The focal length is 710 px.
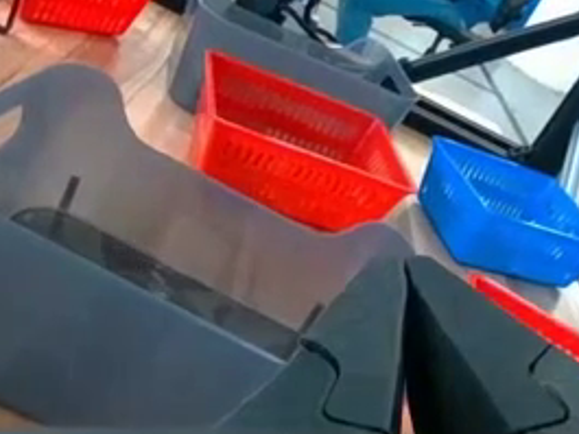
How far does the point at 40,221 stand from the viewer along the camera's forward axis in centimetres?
37.4

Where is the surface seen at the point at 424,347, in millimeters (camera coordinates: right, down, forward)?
(16, 15, 84)

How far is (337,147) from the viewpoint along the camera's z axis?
57.0 cm

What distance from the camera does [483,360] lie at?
0.231 ft

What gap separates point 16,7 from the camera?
53.0 centimetres

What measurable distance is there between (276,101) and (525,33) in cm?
34.1

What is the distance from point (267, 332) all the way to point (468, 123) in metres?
0.50

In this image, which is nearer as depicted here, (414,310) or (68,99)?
(414,310)

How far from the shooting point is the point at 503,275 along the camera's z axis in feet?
1.89

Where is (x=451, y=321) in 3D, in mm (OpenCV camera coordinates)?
(19, 12, 81)

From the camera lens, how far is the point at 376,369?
0.07 meters

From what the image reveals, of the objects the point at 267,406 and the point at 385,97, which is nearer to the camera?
the point at 267,406

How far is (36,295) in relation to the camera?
253 mm

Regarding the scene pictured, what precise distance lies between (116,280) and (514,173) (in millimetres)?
483

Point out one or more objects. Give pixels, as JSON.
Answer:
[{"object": "blue basket", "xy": [512, 219]}]

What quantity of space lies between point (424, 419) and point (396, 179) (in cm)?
42.3

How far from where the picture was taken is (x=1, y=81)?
46.6cm

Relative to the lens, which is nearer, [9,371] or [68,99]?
[9,371]
